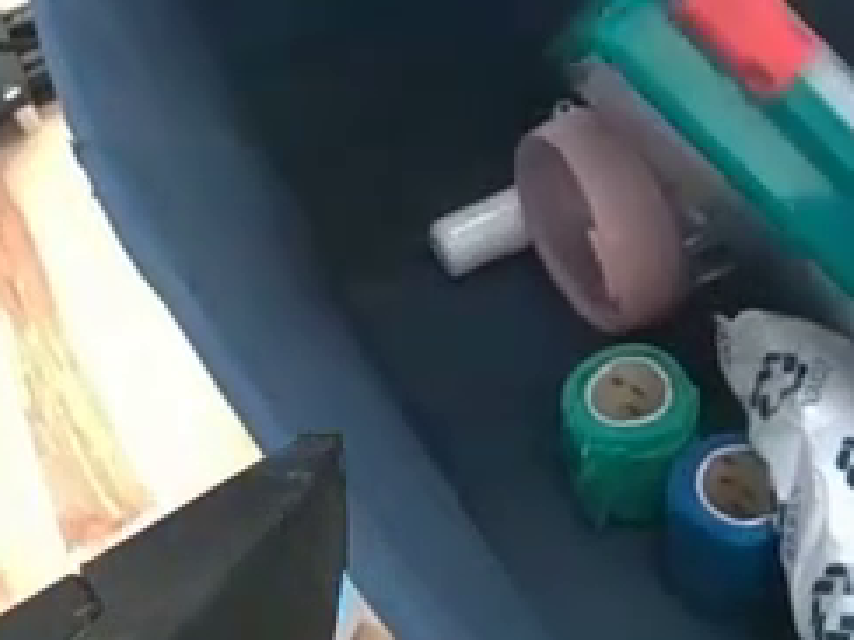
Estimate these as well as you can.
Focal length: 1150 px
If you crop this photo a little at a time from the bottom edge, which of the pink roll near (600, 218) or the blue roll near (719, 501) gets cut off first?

the blue roll

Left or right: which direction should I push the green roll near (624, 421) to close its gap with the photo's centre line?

left

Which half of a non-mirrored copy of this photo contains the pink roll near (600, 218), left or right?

right

